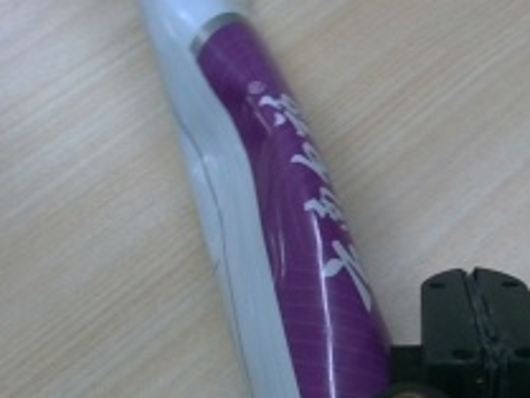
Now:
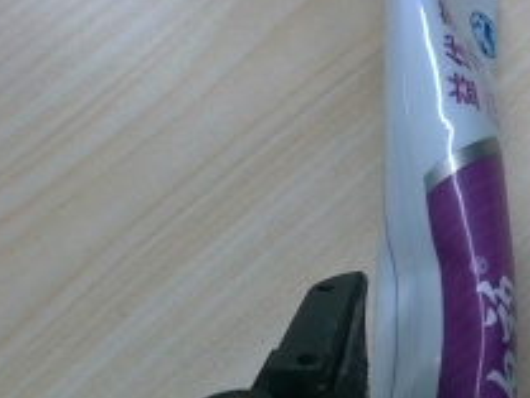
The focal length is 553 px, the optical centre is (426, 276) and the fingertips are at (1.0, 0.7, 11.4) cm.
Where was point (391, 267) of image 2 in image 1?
[191, 144]
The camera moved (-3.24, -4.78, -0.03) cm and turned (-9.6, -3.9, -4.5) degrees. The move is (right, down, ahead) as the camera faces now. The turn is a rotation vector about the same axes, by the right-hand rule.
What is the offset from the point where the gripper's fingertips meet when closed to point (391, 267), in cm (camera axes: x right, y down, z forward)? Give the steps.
Same point in image 1: (191, 144)
Lens distortion: small
Without the rotation = (191, 144) rotated by (9.6, 3.9, 4.5) degrees = (237, 28)
Disparity in y = 28 - 267 = -239 px
Pixels from centre = 28 - 276 = -248 px
Depth = (focal length * move down - pixels from centre * move ahead) / disparity = (553 * (-4.78) - (-248) * (-0.03)) / (-239) = (-2643.34 - 7.44) / (-239) = -2650.78 / (-239) = 11.1 cm
Right of the camera = (x - centre x) * depth / focal length = (391 - 426) * 11.1 / 553 = -0.7 cm
Down from the camera = (y - centre y) * depth / focal length = (267 - 276) * 11.1 / 553 = -0.2 cm
From the fingertips = (right, down, depth) - fingertips = (-0.7, -0.2, 11.1) - (1.0, 0.7, 11.4) = (-1.7, -0.9, -0.3) cm
Would the fingertips close on that exact spot? yes
